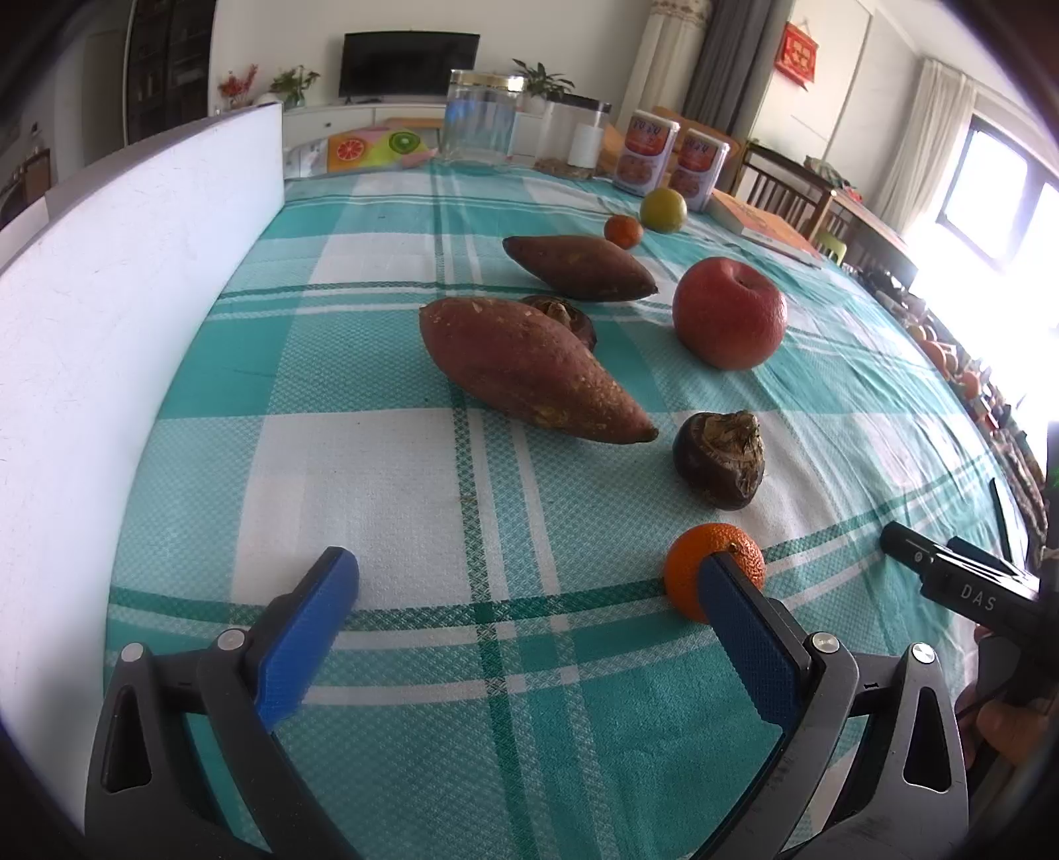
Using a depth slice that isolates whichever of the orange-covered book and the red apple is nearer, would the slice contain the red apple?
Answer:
yes
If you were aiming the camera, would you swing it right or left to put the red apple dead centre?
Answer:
right
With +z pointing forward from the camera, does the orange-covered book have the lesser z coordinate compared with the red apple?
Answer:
no
